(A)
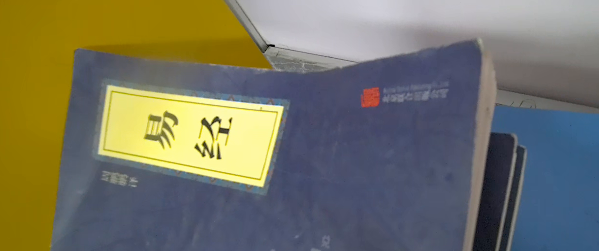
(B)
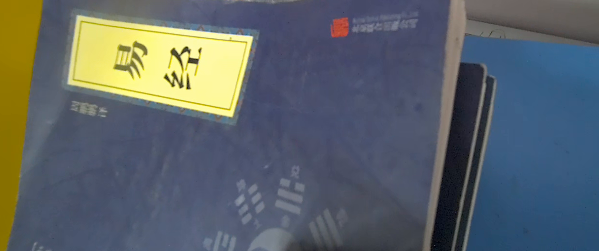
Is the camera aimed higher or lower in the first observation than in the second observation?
higher
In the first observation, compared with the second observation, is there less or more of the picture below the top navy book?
less
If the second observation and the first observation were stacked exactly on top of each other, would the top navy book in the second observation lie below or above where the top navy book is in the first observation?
above
